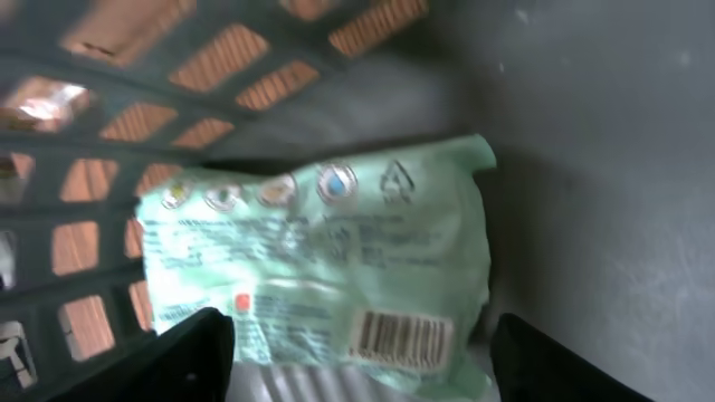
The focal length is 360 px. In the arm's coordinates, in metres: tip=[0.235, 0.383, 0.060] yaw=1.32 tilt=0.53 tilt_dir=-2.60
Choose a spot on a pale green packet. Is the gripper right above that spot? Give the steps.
Pale green packet: at (331, 251)
Going straight down, the gripper lands at: (370, 315)
Error right in the picture ≈ -0.013 m
Error up in the picture ≈ 0.017 m
Picture right, in the arm's axes = (cos(yaw), sin(yaw)) = (cos(1.32), sin(1.32)) = (0.248, 0.969)
Picture up, in the arm's axes = (-sin(yaw), cos(yaw)) = (-0.969, 0.248)
Move = error right · picture right + error up · picture up = -0.013 · (0.248, 0.969) + 0.017 · (-0.969, 0.248) = (-0.020, -0.008) m
Target = tip + move = (0.235, 0.383) + (-0.020, -0.008) = (0.215, 0.375) m
Length of the move = √((-0.020)² + (-0.008)²) = 0.022 m
Lined up (within 0.02 m)? 0.022 ≥ 0.02, so no
